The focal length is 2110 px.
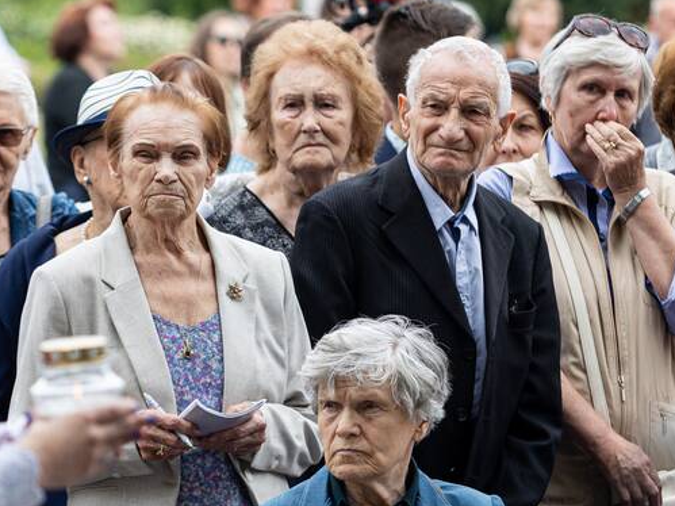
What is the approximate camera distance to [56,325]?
498 centimetres

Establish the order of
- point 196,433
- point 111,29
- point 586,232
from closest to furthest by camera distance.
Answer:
point 196,433 → point 586,232 → point 111,29

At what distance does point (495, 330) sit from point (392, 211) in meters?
0.39

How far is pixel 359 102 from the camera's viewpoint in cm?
604

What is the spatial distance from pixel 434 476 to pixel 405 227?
0.63m

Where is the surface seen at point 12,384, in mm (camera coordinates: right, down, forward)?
(-816, 332, 5283)

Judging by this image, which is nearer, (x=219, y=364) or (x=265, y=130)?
(x=219, y=364)

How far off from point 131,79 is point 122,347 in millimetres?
1148

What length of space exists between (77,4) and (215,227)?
15.1 feet

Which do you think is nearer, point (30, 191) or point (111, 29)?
point (30, 191)

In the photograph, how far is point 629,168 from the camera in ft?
18.3

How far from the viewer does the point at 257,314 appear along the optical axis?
16.9 ft

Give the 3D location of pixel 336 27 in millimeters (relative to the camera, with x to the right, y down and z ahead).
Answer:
(-4, -653, 6147)

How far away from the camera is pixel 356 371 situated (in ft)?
15.6

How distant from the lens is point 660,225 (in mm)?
5631

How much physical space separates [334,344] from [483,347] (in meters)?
0.64

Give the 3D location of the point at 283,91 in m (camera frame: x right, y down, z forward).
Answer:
(-0.15, -0.46, 5.97)

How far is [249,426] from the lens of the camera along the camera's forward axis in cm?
492

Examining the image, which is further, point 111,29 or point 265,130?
point 111,29

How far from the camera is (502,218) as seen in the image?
549 cm

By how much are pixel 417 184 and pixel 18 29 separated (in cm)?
2223

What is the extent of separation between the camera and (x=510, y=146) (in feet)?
21.7

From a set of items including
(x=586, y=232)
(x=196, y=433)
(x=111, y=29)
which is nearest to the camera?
(x=196, y=433)
